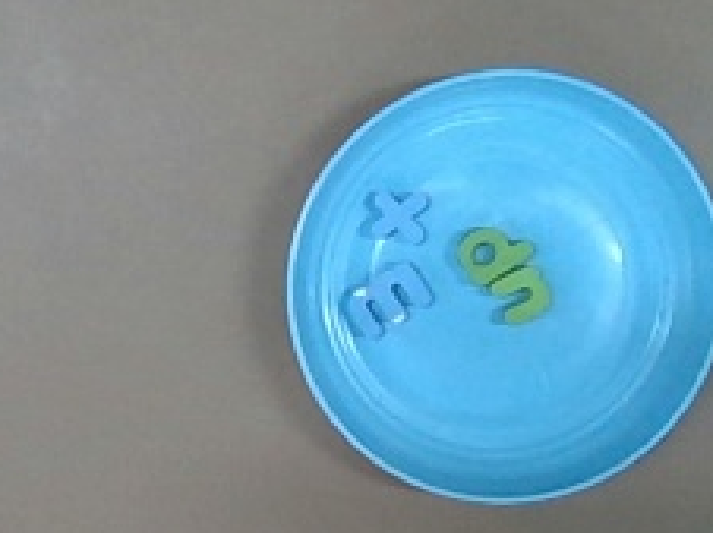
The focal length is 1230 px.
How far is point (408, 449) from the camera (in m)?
0.584
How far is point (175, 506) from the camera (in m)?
0.609
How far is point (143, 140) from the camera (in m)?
0.592
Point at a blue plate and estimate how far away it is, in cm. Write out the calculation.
Position in the image: (506, 275)
Opposite edges: (507, 70), (507, 503)
Size in the image = 503 - 70 = 433 px
Physical size ≈ 20.1 cm
Distance from the camera = focal length * physical size / size in the image = 1230 * 20.1 / 433 = 57.1 cm
